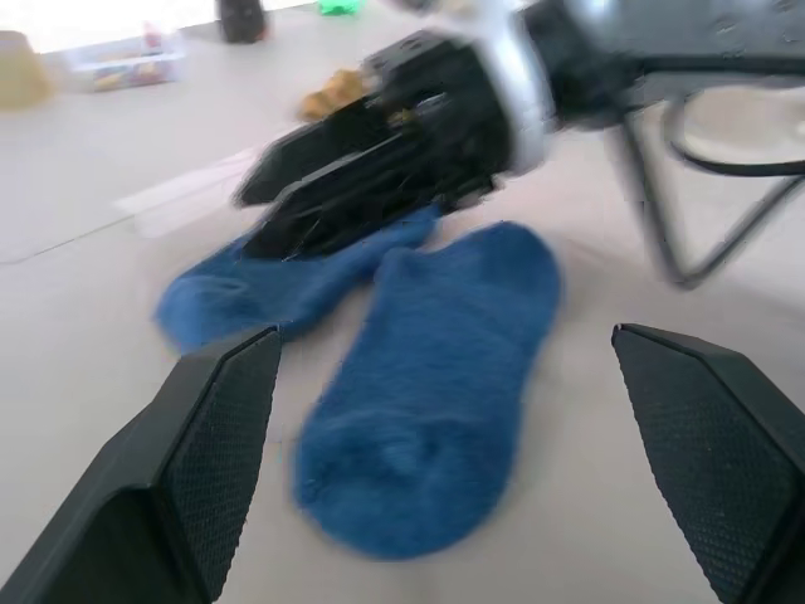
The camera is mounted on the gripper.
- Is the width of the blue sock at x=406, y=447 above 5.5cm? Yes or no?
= Yes
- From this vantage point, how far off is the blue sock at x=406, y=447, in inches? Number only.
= 6.5
